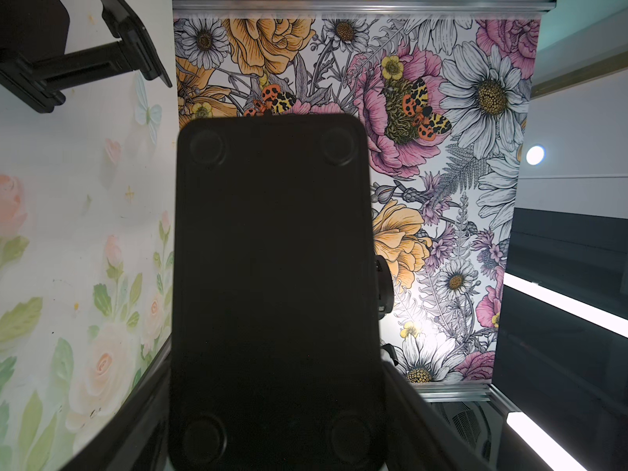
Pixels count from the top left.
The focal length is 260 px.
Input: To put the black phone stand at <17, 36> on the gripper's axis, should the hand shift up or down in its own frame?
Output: Move up.
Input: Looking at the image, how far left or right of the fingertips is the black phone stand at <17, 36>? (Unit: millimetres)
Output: Just about 224 millimetres left.
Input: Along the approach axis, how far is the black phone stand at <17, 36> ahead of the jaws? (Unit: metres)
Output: Roughly 0.207 metres ahead of the tips.
